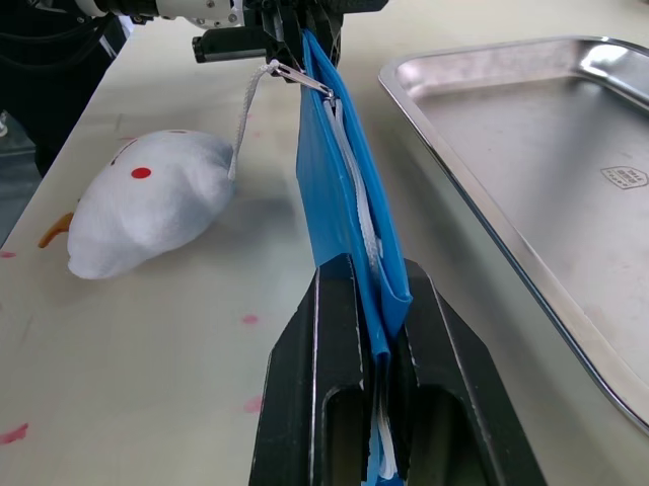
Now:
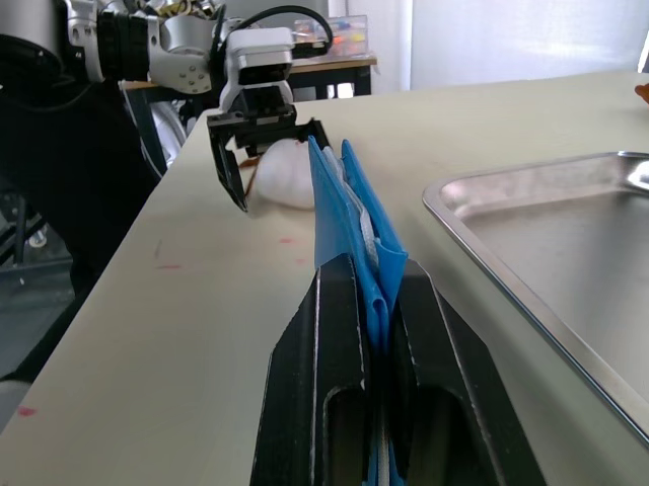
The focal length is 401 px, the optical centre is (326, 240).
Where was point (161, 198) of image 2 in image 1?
[120, 74]
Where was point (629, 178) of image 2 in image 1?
[581, 63]
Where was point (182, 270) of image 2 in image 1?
hidden
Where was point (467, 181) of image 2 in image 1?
[425, 61]
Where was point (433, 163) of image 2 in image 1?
[400, 44]
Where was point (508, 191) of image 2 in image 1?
[464, 72]
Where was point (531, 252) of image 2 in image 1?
[474, 131]
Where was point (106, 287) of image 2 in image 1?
[71, 157]
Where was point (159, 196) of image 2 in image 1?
[118, 72]
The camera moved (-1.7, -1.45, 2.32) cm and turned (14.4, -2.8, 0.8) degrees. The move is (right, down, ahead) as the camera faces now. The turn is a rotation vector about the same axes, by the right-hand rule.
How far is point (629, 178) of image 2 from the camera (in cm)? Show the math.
In image 1: (581, 63)
Lens distortion: small
Without the rotation = (581, 63) rotated by (-14.4, 2.8, -0.8) degrees = (587, 167)
Disparity in x = 587 − 629 = -42 px
Pixels from centre = 587 − 326 = 261 px
Depth = (focal length × move right − pixels from centre × move ahead) ÷ disparity = (401 × (-1.7) − 261 × 2.32) ÷ (-42) = (-681.7 − 605.52) ÷ (-42) = -1287.22 ÷ (-42) = 30.6 cm
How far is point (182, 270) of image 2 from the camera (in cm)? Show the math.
In image 1: hidden, so can't triangulate
Estimated depth ≈ 26.4 cm
